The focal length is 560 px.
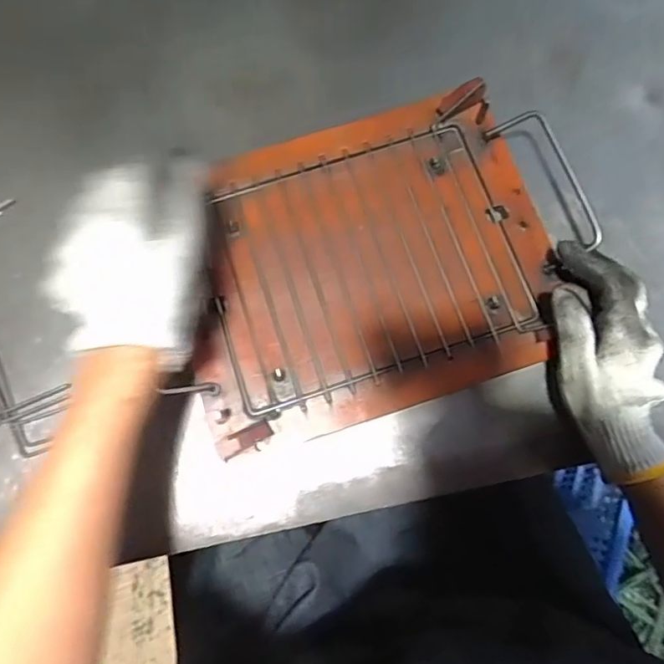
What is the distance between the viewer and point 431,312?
17.74 inches

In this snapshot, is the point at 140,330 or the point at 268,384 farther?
the point at 268,384

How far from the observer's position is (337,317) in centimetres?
45.2

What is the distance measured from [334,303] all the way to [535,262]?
16.8cm

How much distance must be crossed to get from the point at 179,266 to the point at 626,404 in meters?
0.308

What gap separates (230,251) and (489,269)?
21.2 centimetres

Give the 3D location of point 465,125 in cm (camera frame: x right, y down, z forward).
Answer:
(11.5, -17.8, 48.0)

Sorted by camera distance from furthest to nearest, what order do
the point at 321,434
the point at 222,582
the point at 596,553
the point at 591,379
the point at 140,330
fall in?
the point at 596,553
the point at 222,582
the point at 321,434
the point at 591,379
the point at 140,330

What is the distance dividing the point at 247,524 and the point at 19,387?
21.0cm

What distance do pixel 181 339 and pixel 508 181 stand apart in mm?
305

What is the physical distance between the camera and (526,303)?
0.455 metres

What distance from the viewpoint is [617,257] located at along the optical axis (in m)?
0.479

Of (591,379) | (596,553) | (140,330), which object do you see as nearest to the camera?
(140,330)

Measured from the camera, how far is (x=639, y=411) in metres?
0.395

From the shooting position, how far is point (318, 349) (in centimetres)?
44.4

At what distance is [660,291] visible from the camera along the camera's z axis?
1.534ft

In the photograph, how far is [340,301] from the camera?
45.4cm

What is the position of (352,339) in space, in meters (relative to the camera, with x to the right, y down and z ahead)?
(0.016, 0.005, 0.449)

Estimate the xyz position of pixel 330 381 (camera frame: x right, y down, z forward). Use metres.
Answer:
(-0.001, 0.038, 0.440)

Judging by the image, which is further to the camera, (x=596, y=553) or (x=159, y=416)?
(x=596, y=553)

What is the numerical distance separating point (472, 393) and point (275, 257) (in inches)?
7.54

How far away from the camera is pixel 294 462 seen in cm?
43.3

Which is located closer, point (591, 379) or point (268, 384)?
point (591, 379)
